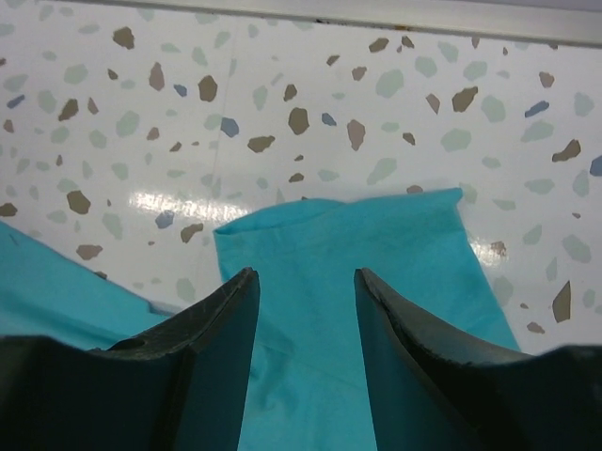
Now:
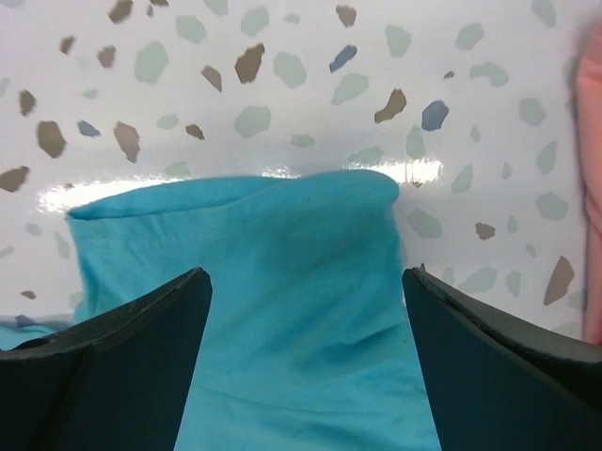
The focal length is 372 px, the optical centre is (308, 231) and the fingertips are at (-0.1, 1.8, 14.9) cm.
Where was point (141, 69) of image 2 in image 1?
[381, 86]
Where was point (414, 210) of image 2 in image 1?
[570, 236]
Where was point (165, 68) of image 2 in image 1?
[399, 89]
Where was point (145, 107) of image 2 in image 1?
[376, 113]
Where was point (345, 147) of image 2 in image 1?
[524, 175]
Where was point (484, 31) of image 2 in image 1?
out of view
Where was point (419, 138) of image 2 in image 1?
[585, 180]
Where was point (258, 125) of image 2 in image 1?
[459, 144]
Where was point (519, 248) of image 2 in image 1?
out of view
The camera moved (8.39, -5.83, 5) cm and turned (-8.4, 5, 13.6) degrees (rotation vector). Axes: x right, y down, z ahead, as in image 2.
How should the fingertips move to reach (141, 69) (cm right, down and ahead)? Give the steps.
In image 1: (381, 86)
Lens distortion: small
With the camera's turn undone = (381, 86) rotated by (8.4, -5, -13.6) degrees = (307, 11)
Disparity in x = 307 - 141 = 166 px
Pixels from centre = 307 - 308 = -1 px
Depth = (focal length * move right - pixels from centre * move ahead) / disparity = (372 * 8.39 - (-1) * 5) / 166 = (3121.08 - (-5)) / 166 = 3126.08 / 166 = 18.8 cm
Right of the camera ≈ -8.6 cm
Down from the camera ≈ -8.3 cm
From the fingertips = (right, down, depth) - fingertips = (-8.6, -8.3, 18.8) - (-0.1, 1.8, 14.9) = (-8.5, -10.1, 3.9) cm
Is that point where the fingertips would close? no
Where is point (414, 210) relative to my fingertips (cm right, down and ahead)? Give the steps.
In image 1: (570, 236)
Lens distortion: small
With the camera's turn undone = (570, 236) rotated by (8.4, -5, -13.6) degrees = (517, 127)
Disparity in x = 517 - 414 = 103 px
Pixels from centre = 517 - 308 = 209 px
Depth = (focal length * move right - pixels from centre * move ahead) / disparity = (372 * 8.39 - 209 * 5) / 103 = (3121.08 - 1045) / 103 = 2076.08 / 103 = 20.2 cm
Right of the camera = (x - centre x) * depth / focal length = (414 - 308) * 20.2 / 372 = 5.8 cm
Down from the camera = (y - centre y) * depth / focal length = (210 - 231) * 20.2 / 372 = -1.1 cm
From the fingertips = (right, down, depth) - fingertips = (5.8, -1.1, 20.2) - (-0.1, 1.8, 14.9) = (5.9, -2.9, 5.3) cm
Is that point where the fingertips would close? no
